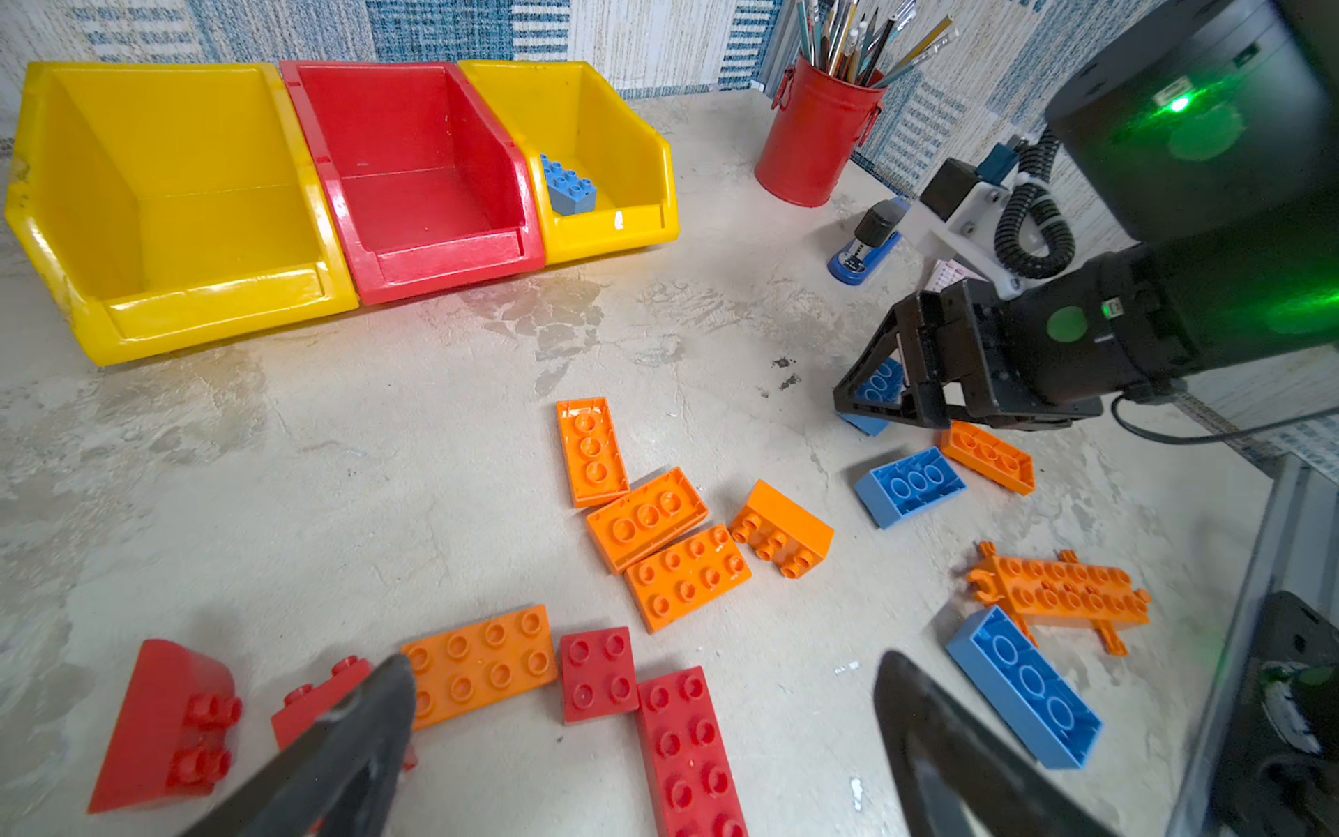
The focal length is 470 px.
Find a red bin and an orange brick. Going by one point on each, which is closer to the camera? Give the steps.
Red bin: pixel (830, 111), depth ≈ 45.2 cm
Orange brick: pixel (690, 573), depth ≈ 25.1 cm
Comparison: 25.1 < 45.2
Answer: orange brick
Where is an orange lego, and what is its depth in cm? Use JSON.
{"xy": [490, 660], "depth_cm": 20.9}
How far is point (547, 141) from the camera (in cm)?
45.0
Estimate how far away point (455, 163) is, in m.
0.421
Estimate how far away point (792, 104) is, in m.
0.472
